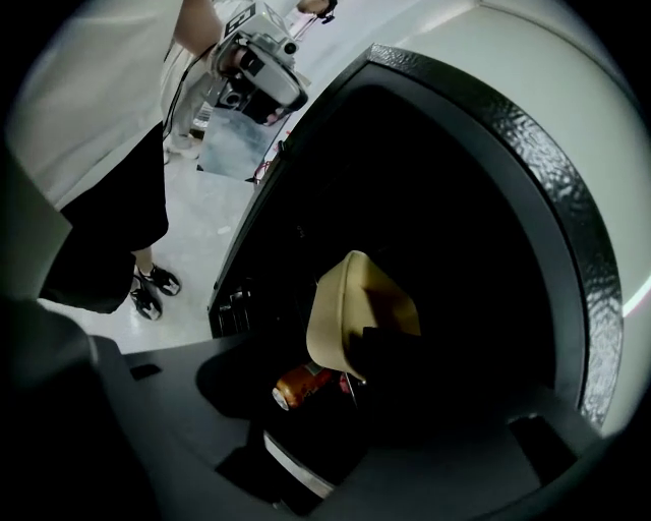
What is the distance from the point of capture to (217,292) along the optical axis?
14.73 inches

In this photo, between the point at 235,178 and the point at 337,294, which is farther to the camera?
the point at 235,178

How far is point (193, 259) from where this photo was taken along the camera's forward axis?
2.518ft

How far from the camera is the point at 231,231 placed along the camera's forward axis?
3.318 feet

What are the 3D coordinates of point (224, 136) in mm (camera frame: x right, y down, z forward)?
(-757, -895, 846)

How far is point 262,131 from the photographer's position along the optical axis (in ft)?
3.077

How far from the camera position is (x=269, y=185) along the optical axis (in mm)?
134

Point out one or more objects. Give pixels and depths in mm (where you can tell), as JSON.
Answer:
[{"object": "orange can", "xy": [300, 384], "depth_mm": 228}, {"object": "dark fridge", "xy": [529, 163]}, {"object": "cream plastic container", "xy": [352, 305]}]

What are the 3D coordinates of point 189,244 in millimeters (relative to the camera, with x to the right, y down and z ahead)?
(-859, -76, 782)

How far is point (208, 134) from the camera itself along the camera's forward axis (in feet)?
2.519

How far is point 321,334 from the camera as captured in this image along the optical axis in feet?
0.369

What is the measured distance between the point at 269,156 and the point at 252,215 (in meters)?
1.302

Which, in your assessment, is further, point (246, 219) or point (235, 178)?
point (235, 178)

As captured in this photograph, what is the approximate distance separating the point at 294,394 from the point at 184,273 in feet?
3.026

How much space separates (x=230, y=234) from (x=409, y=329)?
1170mm

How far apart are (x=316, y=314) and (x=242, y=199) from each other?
139.1 cm

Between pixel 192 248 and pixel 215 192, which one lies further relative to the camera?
pixel 215 192

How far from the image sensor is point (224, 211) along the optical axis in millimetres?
1042
